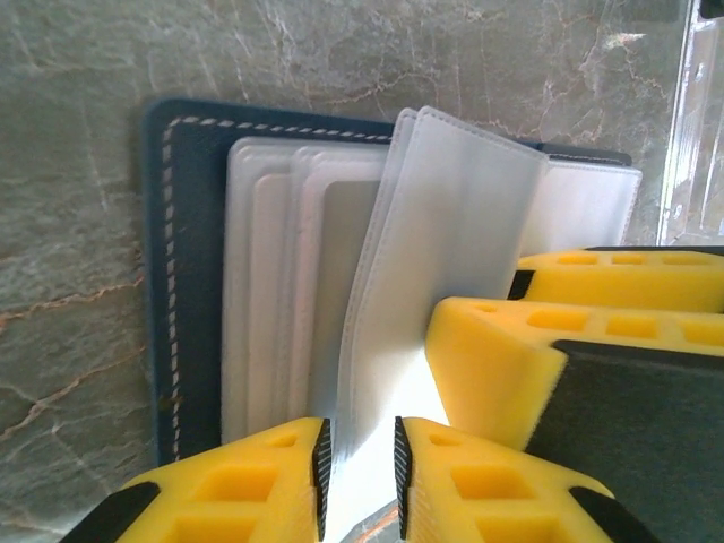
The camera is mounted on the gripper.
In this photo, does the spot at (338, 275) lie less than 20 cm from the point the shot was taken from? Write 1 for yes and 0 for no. 1
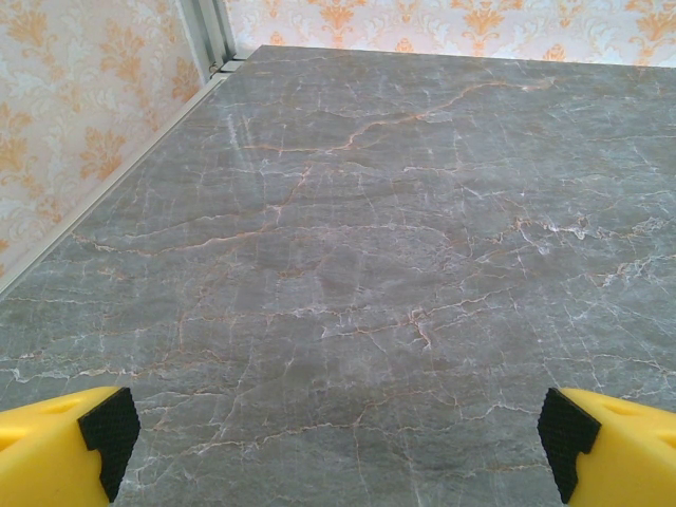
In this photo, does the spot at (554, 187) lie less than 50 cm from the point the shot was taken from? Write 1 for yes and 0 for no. 1
